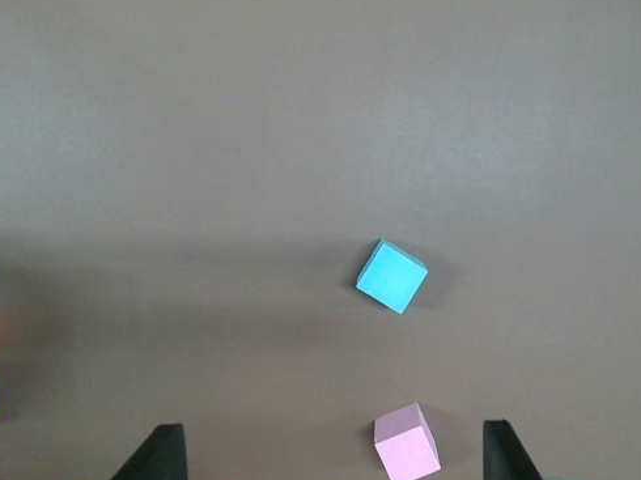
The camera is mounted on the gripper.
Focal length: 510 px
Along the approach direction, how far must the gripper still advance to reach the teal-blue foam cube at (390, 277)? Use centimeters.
Close to 40.5cm.
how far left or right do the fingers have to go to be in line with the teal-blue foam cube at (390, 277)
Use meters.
Should be 0.038m to the right.
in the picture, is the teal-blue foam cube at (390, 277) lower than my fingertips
No.
